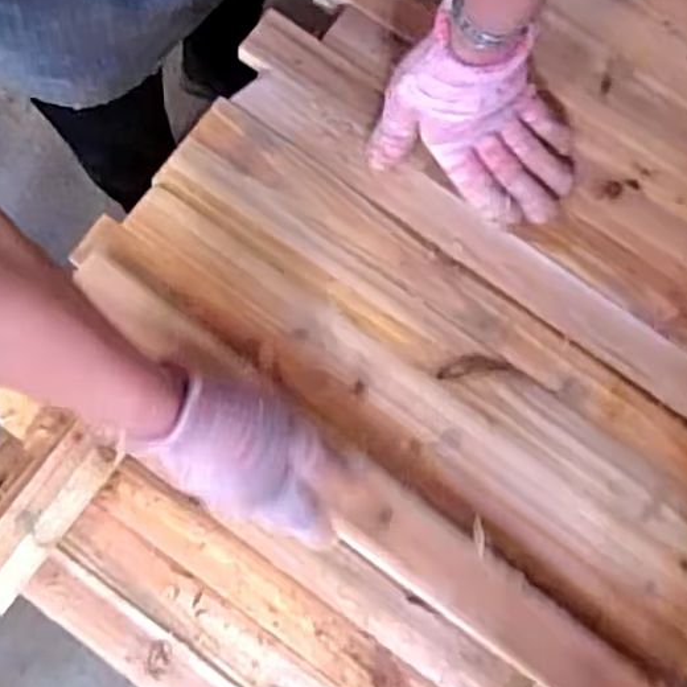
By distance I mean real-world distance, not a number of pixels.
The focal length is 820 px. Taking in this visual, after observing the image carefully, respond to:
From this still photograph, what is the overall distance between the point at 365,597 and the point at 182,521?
149mm

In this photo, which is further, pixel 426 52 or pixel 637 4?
pixel 637 4

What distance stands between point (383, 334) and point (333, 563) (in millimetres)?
182

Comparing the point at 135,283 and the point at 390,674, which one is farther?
the point at 390,674

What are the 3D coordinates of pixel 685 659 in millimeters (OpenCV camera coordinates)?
(219, 206, 609)

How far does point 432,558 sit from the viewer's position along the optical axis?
56.8 cm

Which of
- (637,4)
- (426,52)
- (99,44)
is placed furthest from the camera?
(637,4)

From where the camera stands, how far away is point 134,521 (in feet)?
2.045

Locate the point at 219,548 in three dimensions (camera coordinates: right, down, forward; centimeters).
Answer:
(-9.7, 15.4, 63.3)

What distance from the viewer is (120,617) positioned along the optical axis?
24.13 inches

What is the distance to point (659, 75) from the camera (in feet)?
2.231

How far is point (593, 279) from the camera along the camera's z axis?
0.645m

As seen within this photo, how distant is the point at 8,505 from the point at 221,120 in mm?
326

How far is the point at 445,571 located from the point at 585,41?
1.370 feet

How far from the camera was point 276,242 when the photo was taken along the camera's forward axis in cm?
60.2

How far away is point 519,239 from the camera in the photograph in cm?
63.8

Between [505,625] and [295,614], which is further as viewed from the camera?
[295,614]

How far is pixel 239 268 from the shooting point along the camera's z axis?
0.591 metres

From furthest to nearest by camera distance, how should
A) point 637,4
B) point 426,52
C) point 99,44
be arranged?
point 637,4 > point 99,44 > point 426,52

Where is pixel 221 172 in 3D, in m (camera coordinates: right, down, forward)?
(-0.092, -0.129, 0.600)

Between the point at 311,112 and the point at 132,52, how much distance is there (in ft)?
0.592

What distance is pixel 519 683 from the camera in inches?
25.95

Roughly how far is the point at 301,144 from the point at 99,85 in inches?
8.42
